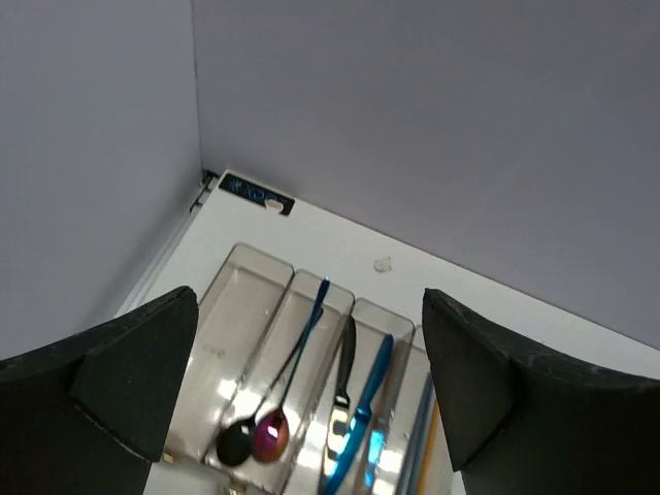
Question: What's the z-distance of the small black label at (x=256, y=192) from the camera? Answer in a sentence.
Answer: The distance from the camera to the small black label at (x=256, y=192) is 59.6 centimeters.

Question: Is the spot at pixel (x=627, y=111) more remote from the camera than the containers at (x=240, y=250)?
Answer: No.

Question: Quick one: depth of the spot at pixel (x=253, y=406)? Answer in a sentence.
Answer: The spot at pixel (x=253, y=406) has a depth from the camera of 45.3 centimeters.

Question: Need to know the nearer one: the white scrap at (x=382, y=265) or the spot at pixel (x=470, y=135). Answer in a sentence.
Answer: Of the white scrap at (x=382, y=265) and the spot at pixel (x=470, y=135), the camera is closer to the spot at pixel (x=470, y=135).

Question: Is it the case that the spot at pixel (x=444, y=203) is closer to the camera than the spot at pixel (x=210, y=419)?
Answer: No.

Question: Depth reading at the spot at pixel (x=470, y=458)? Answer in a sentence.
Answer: In this image, the depth of the spot at pixel (x=470, y=458) is roughly 9.9 centimeters.

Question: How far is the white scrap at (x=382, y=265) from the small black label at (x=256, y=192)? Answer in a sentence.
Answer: As the crow flies, the white scrap at (x=382, y=265) to the small black label at (x=256, y=192) is 21.2 centimeters.

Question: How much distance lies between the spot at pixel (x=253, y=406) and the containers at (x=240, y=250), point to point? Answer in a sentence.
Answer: The distance of the spot at pixel (x=253, y=406) from the containers at (x=240, y=250) is about 20.0 centimeters.

